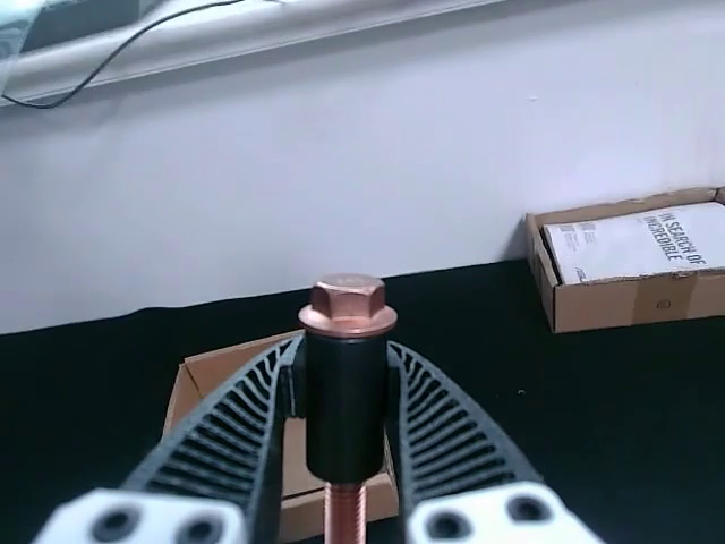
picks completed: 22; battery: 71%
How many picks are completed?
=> 22 picks
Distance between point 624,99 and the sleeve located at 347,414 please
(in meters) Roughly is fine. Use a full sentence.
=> The estimated distance from the sleeve located at 347,414 to point 624,99 is 0.40m.
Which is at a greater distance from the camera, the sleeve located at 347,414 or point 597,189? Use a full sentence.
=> Ranking the sleeve located at 347,414 and point 597,189 by depth, the farther comes out as point 597,189.
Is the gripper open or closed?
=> closed around an object
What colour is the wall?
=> white
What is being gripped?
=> a copper-coloured bolt with a black sleeve
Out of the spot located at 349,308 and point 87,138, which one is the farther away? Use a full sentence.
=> Between the spot located at 349,308 and point 87,138, the more distant from the lens is point 87,138.
